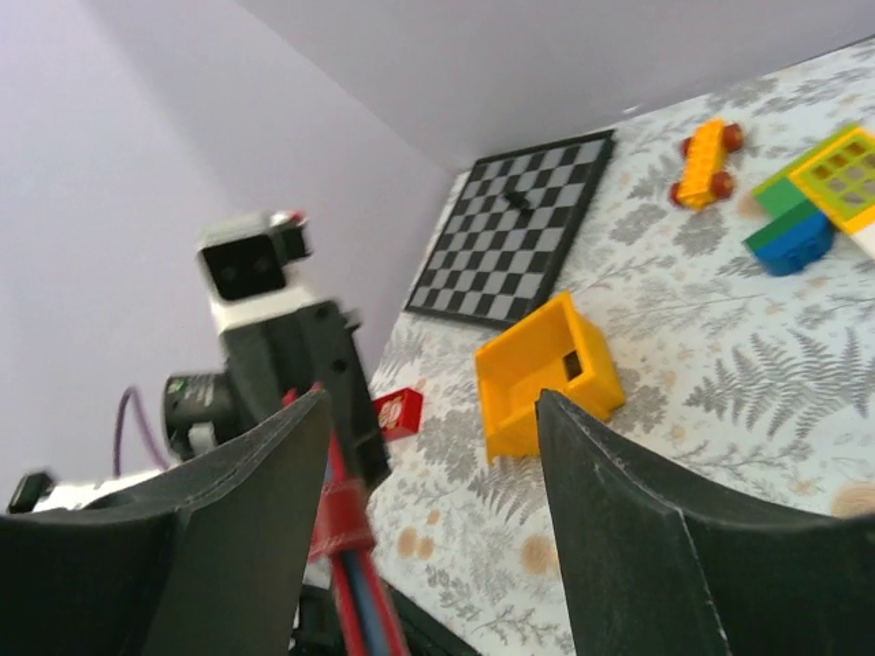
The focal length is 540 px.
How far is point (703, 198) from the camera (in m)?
0.57
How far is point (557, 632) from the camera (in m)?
0.50
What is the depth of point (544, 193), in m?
0.79
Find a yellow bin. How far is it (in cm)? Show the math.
Location: (547, 376)
Edges: (481, 407), (607, 344)
Apparent span = √((607 − 481)² + (407 − 344)²) = 141 px
Real span ≈ 16.3 cm
Distance from the camera = focal length × real span ÷ apparent span = 540 × 16.3 ÷ 141 = 62.4 cm
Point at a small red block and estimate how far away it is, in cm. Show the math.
Location: (399, 412)
Edges: (396, 391), (408, 435)
Apparent span = √((408 − 396)² + (435 − 391)²) = 46 px
Real span ≈ 7.2 cm
Distance from the camera = focal length × real span ÷ apparent span = 540 × 7.2 ÷ 46 = 84.5 cm
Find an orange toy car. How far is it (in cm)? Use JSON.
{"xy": [704, 163], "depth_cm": 57.9}
